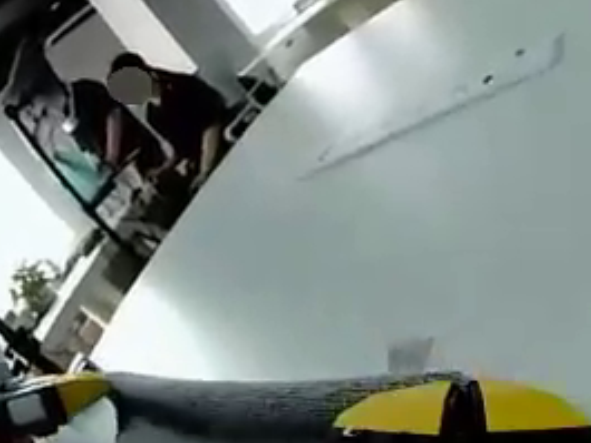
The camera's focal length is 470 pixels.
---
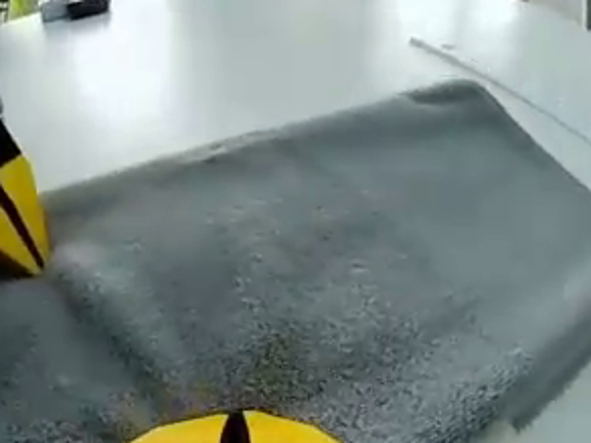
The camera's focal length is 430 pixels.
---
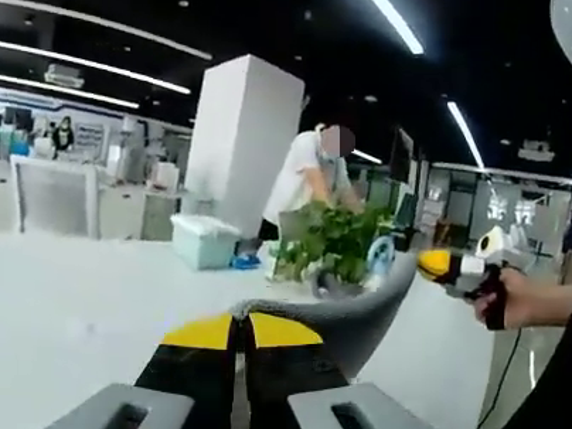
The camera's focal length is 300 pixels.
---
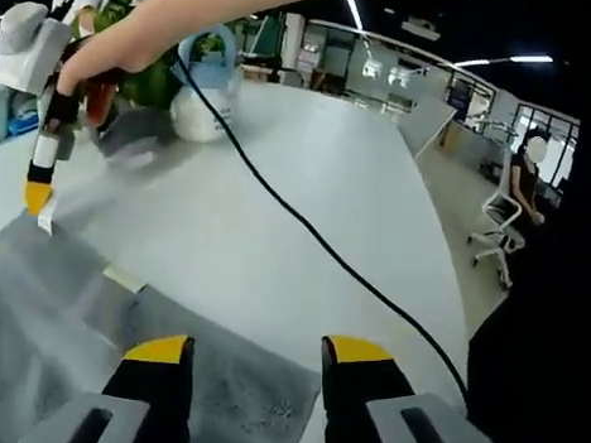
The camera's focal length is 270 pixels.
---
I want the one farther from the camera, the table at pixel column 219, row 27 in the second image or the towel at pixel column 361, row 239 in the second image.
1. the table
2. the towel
1. the table
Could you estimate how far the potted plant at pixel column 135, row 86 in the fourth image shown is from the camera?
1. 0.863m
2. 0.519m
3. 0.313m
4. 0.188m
3. 0.313m
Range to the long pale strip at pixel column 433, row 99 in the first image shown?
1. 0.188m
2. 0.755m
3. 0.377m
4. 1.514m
3. 0.377m
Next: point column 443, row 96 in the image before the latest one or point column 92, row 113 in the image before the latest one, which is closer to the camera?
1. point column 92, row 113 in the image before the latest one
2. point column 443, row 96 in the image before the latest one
2. point column 443, row 96 in the image before the latest one
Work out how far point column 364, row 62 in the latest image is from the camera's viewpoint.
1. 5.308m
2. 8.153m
1. 5.308m
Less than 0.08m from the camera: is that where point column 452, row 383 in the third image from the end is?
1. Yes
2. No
2. No
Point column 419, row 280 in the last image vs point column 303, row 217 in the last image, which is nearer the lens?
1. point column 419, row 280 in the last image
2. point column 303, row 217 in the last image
1. point column 419, row 280 in the last image
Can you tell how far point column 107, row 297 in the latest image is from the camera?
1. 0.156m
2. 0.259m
1. 0.156m
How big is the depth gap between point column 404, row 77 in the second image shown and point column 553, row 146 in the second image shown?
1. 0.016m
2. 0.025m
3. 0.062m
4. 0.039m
3. 0.062m
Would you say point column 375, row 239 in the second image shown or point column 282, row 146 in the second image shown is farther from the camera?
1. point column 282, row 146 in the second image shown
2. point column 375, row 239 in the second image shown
1. point column 282, row 146 in the second image shown
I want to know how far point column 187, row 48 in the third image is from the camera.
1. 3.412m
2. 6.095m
1. 3.412m
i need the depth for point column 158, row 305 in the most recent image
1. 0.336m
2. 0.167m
2. 0.167m
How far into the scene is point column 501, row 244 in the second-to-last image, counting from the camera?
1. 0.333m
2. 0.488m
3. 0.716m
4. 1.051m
1. 0.333m
